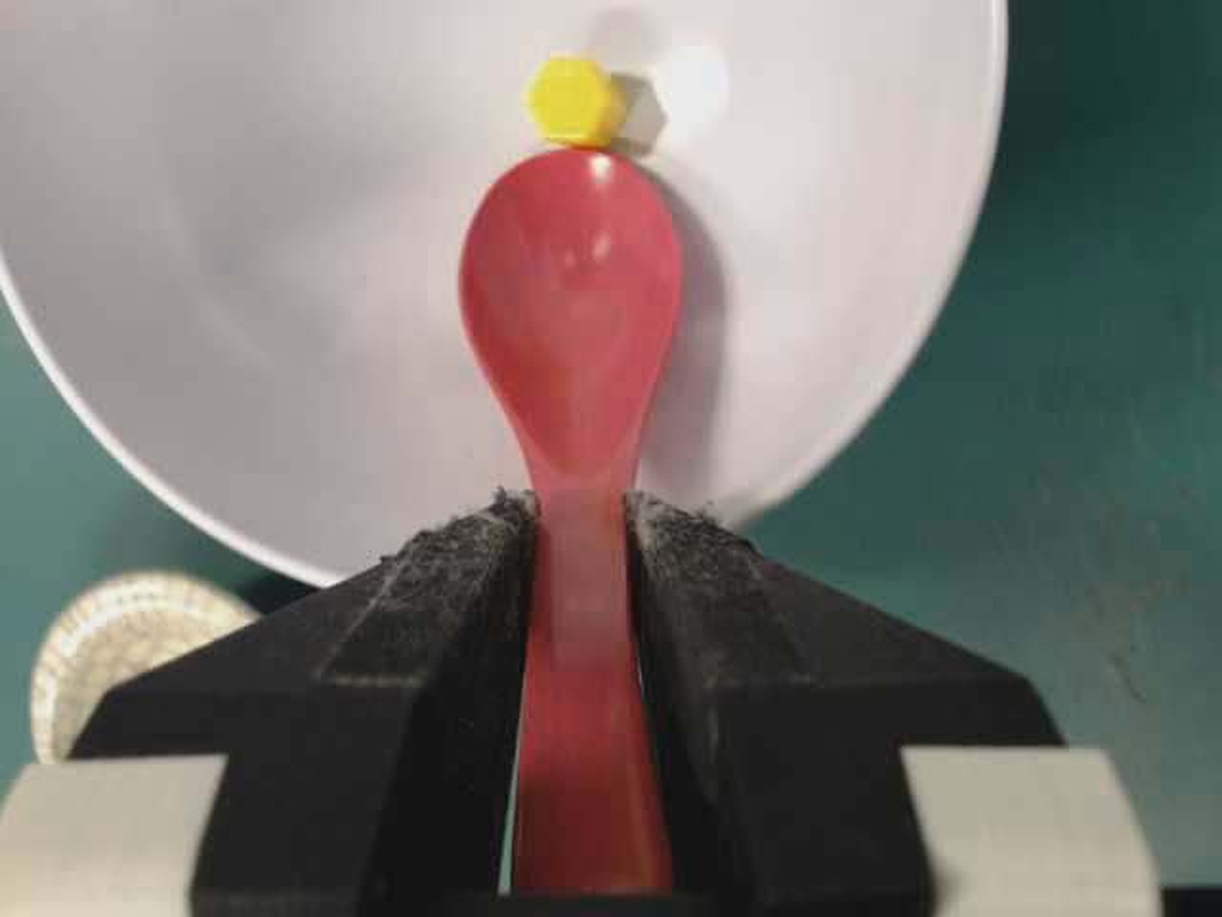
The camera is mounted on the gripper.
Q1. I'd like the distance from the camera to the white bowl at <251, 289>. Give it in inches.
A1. 9

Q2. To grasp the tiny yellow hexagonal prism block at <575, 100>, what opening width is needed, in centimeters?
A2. 2

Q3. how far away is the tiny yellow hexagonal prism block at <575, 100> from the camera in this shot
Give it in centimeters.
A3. 22

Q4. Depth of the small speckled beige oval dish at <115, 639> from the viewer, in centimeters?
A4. 25

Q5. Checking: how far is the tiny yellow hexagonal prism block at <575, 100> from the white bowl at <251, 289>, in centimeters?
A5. 7

